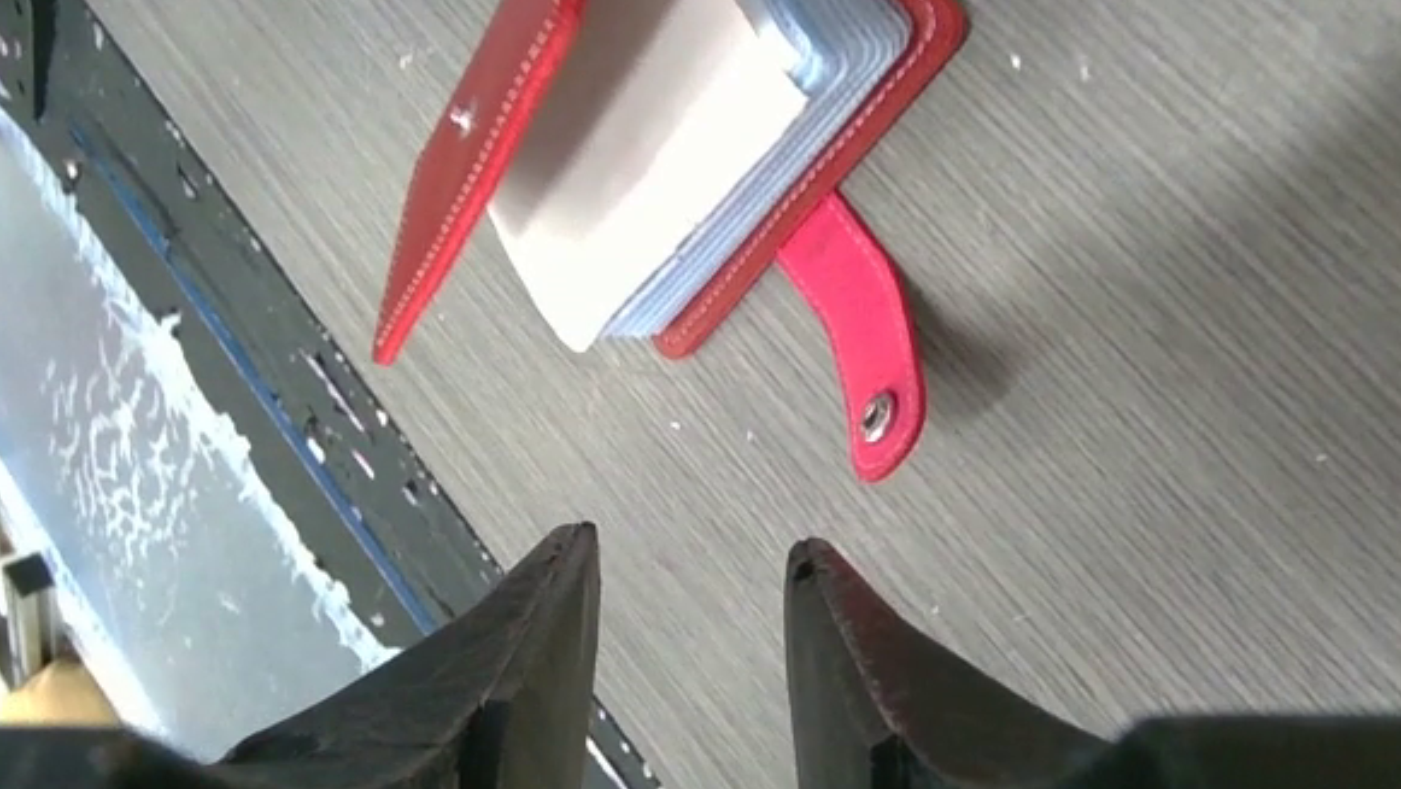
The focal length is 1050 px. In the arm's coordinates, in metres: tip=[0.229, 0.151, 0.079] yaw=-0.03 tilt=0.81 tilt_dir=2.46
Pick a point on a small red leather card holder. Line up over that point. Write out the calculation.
Small red leather card holder: at (809, 237)
Spot straight below the gripper: (888, 432)
Error right in the picture ≈ -0.032 m
Error up in the picture ≈ 0.028 m
Picture right, in the arm's axes = (cos(yaw), sin(yaw)) = (cos(-0.03), sin(-0.03)) = (1.000, -0.030)
Picture up, in the arm's axes = (-sin(yaw), cos(yaw)) = (0.030, 1.000)
Move = error right × picture right + error up × picture up = -0.032 × (1.000, -0.030) + 0.028 × (0.030, 1.000) = (-0.031, 0.029) m
Goal = tip + move = (0.229, 0.151) + (-0.031, 0.029) = (0.198, 0.180) m
Distance to move = √((-0.031)² + 0.029²) = 0.042 m
Lined up before moving (within 0.02 m)? 0.042 ≥ 0.02, so no
